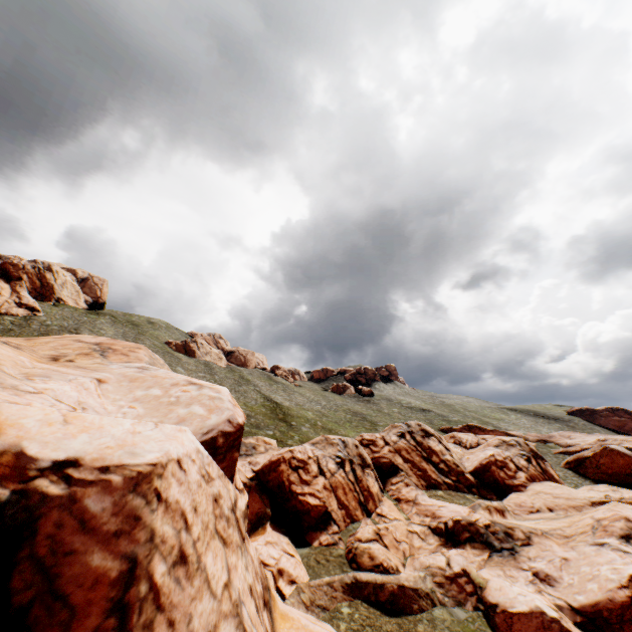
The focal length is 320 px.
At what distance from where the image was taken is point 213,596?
7756 mm

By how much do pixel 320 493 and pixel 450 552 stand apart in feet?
39.4

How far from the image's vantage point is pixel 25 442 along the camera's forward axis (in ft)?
23.1

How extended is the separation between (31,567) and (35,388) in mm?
8192

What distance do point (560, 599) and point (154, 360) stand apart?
31.8 metres

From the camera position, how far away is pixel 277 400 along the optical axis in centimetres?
7008

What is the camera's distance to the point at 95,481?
6.96 meters

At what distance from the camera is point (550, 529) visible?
29.2m

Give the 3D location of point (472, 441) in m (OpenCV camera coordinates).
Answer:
(28.76, 23.11, 58.88)

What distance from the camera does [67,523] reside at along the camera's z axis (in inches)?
248

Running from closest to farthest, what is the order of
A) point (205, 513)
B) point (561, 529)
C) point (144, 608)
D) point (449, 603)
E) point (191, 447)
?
point (144, 608) → point (205, 513) → point (191, 447) → point (449, 603) → point (561, 529)

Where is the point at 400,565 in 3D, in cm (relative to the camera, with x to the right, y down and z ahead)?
(686, 2026, 2608)

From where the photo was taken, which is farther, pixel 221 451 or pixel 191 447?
pixel 221 451

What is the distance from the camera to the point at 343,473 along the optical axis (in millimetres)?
34309

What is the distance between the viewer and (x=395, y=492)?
127 feet

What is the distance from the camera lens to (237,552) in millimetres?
9451

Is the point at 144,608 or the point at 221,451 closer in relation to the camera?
the point at 144,608

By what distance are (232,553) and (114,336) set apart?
272 feet

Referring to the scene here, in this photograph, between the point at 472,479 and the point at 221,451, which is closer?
the point at 221,451

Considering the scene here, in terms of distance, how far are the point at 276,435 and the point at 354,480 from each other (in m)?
21.2

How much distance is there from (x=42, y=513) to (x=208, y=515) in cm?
391

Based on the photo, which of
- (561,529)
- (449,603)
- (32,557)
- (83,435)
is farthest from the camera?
(561,529)

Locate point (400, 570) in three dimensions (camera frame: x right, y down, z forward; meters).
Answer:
(6.73, 20.28, 25.60)
